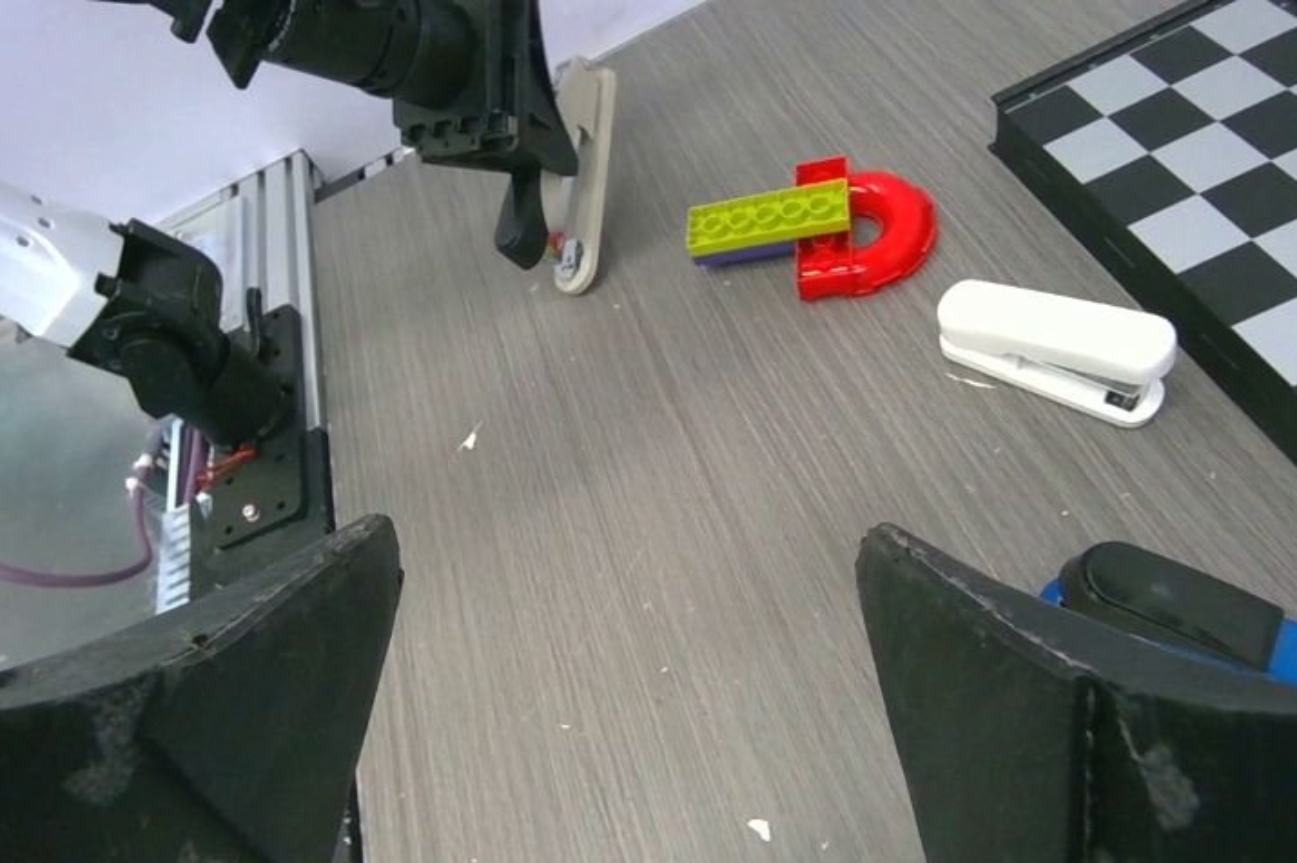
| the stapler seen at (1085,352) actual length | 10 cm |
